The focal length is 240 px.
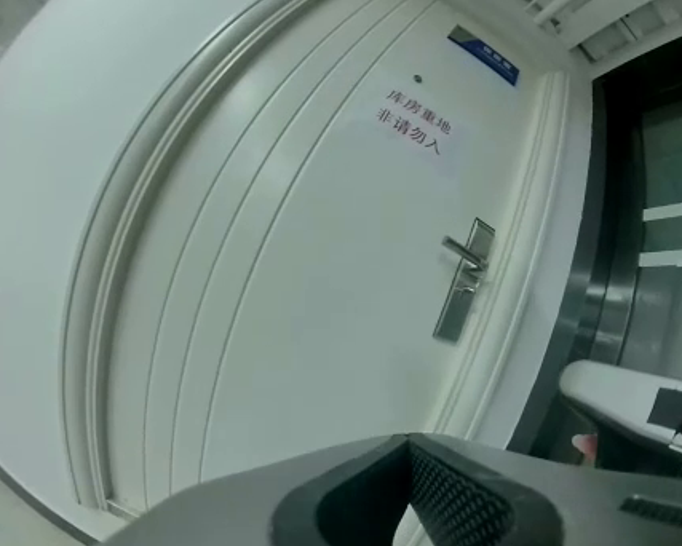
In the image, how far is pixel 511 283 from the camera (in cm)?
52.5

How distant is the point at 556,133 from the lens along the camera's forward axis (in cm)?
58.3

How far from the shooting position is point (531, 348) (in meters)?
0.521

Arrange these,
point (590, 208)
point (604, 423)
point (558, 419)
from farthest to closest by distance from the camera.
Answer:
point (590, 208) → point (558, 419) → point (604, 423)

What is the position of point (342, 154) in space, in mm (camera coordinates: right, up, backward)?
(-5, 282, -569)

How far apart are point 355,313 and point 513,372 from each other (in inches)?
18.56

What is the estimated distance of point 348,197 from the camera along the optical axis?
22.11 inches

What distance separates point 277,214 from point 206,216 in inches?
6.25

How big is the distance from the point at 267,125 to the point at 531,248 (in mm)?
742

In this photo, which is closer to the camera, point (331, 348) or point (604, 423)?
point (604, 423)

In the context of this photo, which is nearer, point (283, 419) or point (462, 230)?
point (283, 419)

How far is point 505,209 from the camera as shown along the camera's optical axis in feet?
1.925

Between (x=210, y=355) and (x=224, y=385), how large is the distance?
0.074 meters

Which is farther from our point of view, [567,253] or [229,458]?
[567,253]

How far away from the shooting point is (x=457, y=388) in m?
0.502

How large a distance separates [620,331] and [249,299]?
3.310ft

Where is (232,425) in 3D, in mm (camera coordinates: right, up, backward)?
(-273, -339, -497)

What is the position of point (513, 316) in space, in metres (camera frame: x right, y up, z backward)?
(0.441, -0.102, -0.510)

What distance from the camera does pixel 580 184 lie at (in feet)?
1.949

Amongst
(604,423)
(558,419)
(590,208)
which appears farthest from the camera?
(590,208)

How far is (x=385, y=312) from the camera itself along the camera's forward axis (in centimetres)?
54.4

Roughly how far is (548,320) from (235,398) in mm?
876

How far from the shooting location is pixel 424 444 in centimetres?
8.0
